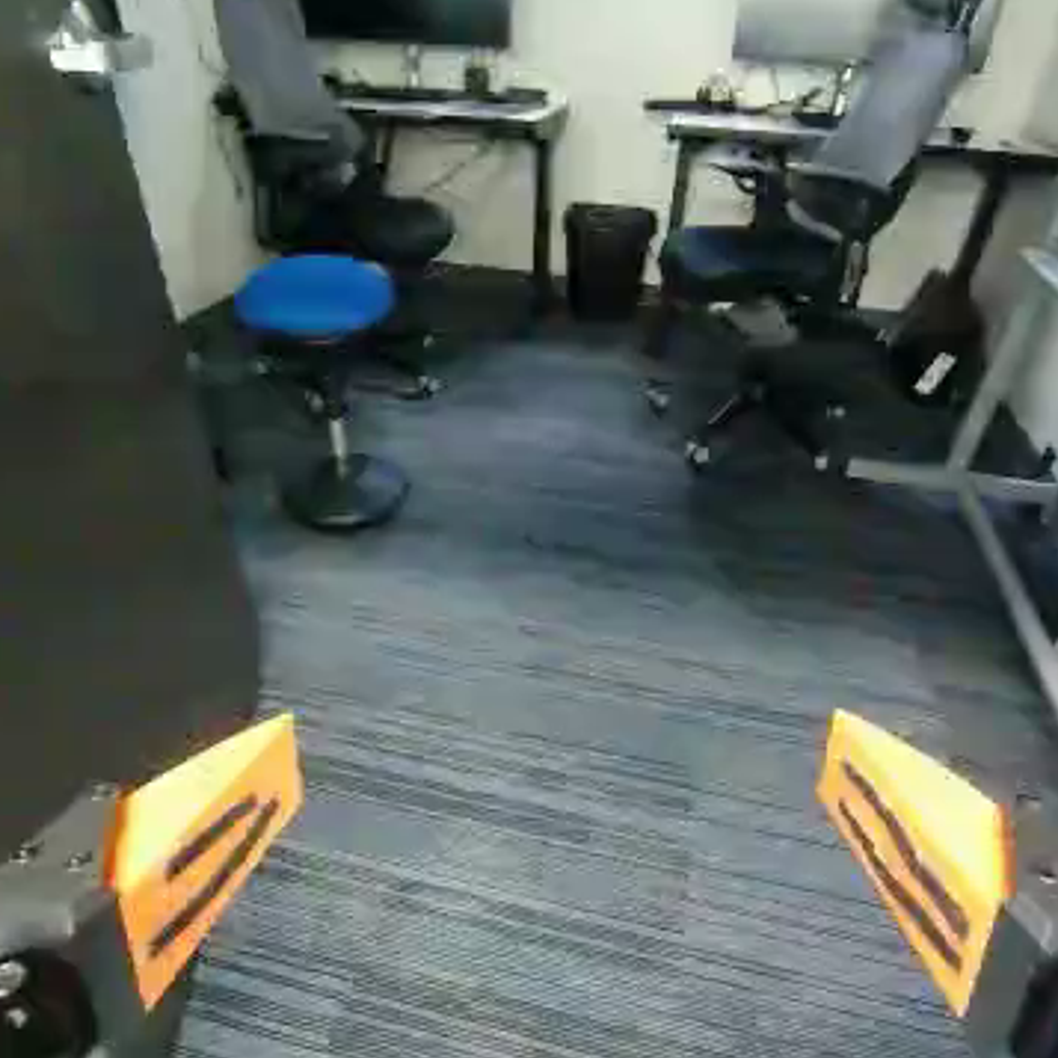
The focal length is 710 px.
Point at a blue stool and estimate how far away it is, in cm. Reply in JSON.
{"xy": [303, 306], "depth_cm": 141.6}
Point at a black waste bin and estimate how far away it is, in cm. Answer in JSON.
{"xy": [609, 238], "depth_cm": 286.2}
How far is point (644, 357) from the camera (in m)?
2.728
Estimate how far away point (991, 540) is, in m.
1.649
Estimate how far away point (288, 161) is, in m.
1.903
